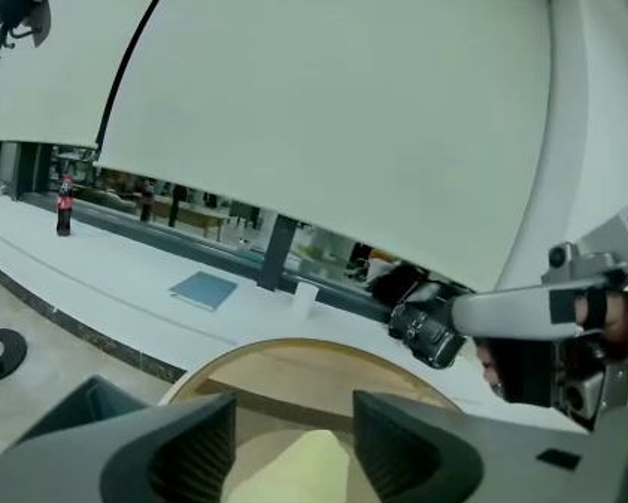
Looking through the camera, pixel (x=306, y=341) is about 48.1 centimetres away.
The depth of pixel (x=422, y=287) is 86.8 centimetres.
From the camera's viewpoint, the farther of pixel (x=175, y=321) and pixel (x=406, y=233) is pixel (x=406, y=233).
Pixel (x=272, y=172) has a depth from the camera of 72.3 centimetres.
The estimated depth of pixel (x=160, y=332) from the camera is 61.0 centimetres.
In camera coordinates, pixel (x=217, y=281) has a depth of 74.2 centimetres.
